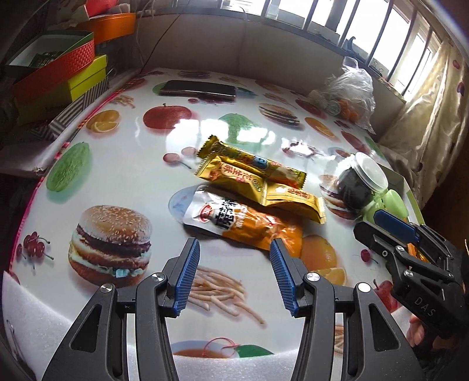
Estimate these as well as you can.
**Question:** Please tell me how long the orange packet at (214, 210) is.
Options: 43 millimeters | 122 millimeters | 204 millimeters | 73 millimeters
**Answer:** 122 millimeters

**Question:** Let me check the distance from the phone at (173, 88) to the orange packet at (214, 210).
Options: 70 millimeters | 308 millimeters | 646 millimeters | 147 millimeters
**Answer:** 308 millimeters

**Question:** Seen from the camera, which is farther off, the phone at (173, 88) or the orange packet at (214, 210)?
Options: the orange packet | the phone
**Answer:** the phone

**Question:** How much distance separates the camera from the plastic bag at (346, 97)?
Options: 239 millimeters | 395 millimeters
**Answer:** 395 millimeters

